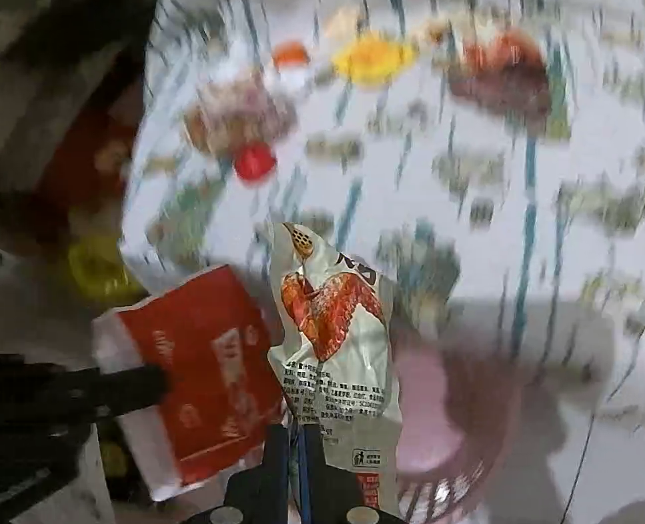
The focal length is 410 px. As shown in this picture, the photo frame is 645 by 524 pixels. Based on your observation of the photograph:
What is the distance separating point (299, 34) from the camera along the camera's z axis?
0.341 metres

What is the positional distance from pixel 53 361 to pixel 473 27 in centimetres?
63.0

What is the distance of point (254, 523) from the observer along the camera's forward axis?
2.81 inches

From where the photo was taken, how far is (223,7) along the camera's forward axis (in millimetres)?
327

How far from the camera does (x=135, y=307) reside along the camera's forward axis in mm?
181

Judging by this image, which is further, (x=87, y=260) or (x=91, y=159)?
(x=91, y=159)

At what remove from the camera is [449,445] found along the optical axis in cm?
44.0

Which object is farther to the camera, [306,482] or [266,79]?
[266,79]

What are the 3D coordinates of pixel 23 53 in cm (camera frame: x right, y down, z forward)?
(-48.5, -38.6, 49.2)

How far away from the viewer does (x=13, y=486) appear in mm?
78

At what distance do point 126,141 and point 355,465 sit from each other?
23.75 inches

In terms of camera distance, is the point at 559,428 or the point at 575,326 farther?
the point at 559,428

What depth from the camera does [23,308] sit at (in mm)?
447

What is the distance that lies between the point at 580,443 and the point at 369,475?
43.1 cm

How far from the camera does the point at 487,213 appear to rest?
0.213 meters

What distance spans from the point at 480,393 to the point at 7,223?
2.047 ft

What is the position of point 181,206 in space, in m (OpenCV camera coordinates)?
(-0.107, -0.045, 0.300)
